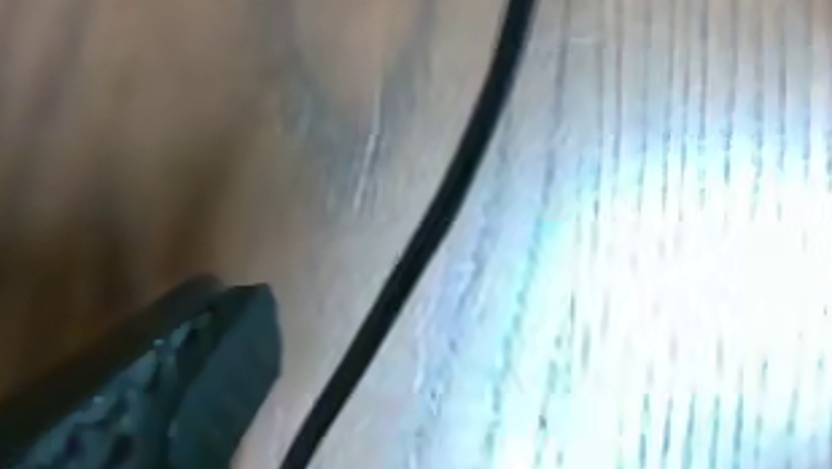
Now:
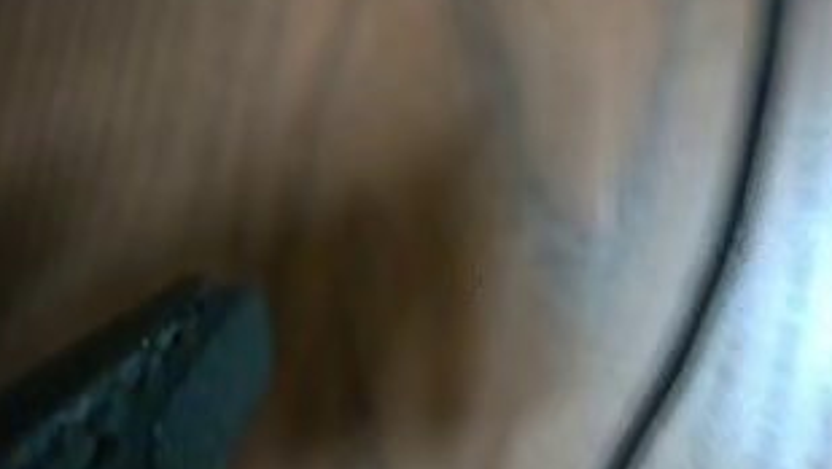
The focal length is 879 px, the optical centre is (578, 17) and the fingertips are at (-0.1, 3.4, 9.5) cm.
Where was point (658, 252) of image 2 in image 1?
[420, 146]
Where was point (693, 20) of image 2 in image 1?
out of view
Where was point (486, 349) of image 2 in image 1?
[249, 232]
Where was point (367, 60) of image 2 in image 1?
out of view
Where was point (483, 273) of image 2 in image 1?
[250, 159]
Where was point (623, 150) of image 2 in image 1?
[392, 53]
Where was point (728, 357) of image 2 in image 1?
[479, 243]
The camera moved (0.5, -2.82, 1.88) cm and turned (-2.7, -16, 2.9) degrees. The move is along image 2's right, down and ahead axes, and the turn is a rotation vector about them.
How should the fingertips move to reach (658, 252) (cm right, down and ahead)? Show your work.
Same point in image 1: (420, 146)
Lens distortion: small
Without the rotation = (420, 146) rotated by (2.7, 16, -2.9) degrees = (673, 104)
Parallax in y = 104 − 252 = -148 px
Pixels from centre = 104 − 17 = 87 px
Depth = (focal length × move down − pixels from centre × move ahead) / parallax = (879 × (-2.82) − 87 × 1.88) / (-148) = (-2478.78 − 163.56) / (-148) = -2642.34 / (-148) = 17.9 cm
Right of the camera = (x − centre x) × depth / focal length = (658 − 578) × 17.9 / 879 = 1.6 cm
Down from the camera = (y − centre y) × depth / focal length = (252 − 17) × 17.9 / 879 = 4.8 cm
Offset = (right, down, depth) − fingertips = (1.6, 4.8, 17.9) − (-0.1, 3.4, 9.5) = (1.7, 1.4, 8.4) cm
Between the fingers? no
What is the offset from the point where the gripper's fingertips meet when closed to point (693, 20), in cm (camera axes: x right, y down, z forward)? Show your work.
Same point in image 1: out of view, so can't triangulate
Depth ≈ 18.8 cm
Right of the camera = (x − centre x) × depth / focal length = (693 − 578) × 18.8 / 879 = 2.5 cm
Down from the camera = (y − centre y) × depth / focal length = (20 − 17) × 18.8 / 879 = 0.1 cm
Offset = (right, down, depth) − fingertips = (2.5, 0.1, 18.8) − (-0.1, 3.4, 9.5) = (2.6, -3.3, 9.3) cm
Between the fingers? no
